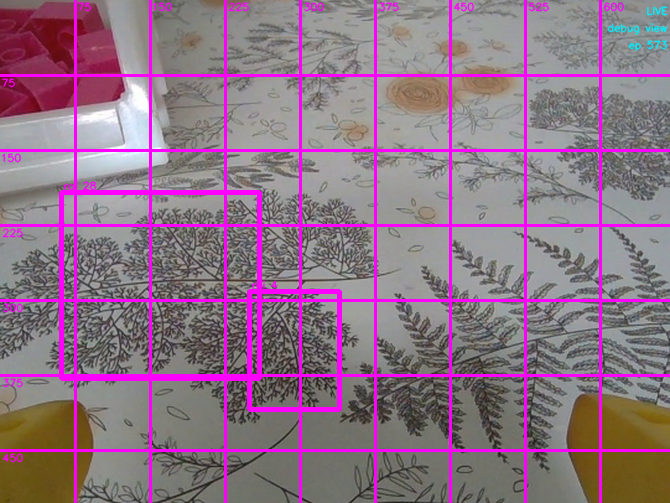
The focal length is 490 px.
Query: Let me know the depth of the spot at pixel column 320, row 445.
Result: approximately 0.157 metres
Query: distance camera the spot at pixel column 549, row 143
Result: approximately 0.251 metres
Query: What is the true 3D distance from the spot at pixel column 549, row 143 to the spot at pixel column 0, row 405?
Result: approximately 0.266 metres
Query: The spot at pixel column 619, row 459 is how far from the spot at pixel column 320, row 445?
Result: approximately 0.096 metres
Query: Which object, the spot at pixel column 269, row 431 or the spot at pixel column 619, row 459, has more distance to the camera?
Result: the spot at pixel column 269, row 431
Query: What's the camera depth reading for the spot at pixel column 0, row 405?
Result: approximately 0.164 metres
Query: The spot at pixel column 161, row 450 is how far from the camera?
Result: approximately 0.156 metres
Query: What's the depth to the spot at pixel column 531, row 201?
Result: approximately 0.225 metres
